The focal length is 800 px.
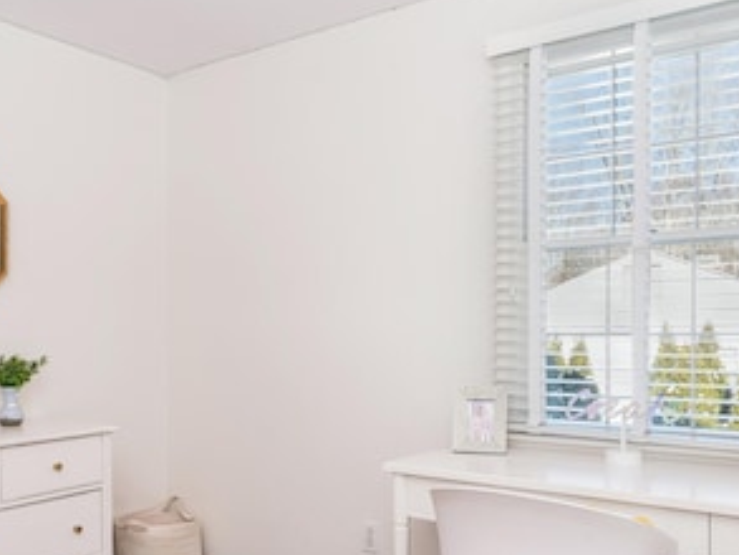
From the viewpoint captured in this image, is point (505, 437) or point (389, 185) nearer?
point (505, 437)

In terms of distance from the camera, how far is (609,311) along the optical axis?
108 inches

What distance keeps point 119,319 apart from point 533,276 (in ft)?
6.26

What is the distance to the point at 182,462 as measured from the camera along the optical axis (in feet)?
12.4

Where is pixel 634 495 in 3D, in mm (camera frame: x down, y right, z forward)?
(556, 663, 2062)

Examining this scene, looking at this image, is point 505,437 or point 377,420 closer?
point 505,437

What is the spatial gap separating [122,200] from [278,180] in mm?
767

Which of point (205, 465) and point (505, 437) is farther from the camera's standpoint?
point (205, 465)

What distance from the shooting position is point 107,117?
144 inches

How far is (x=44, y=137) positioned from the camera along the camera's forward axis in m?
3.37

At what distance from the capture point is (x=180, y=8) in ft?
10.5

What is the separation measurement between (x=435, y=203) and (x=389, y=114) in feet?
1.39

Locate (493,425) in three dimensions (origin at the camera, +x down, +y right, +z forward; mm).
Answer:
(503, 410, 2725)

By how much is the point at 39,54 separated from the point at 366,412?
205cm

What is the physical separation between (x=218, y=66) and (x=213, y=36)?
0.31m

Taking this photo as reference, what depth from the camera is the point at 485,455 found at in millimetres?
2687

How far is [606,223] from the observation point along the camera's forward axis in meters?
2.77

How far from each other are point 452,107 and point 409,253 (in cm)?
57

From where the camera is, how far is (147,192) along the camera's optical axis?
3.84m

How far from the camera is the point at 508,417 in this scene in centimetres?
285

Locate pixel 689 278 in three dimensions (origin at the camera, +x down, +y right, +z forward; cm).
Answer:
(1, 99, 262)
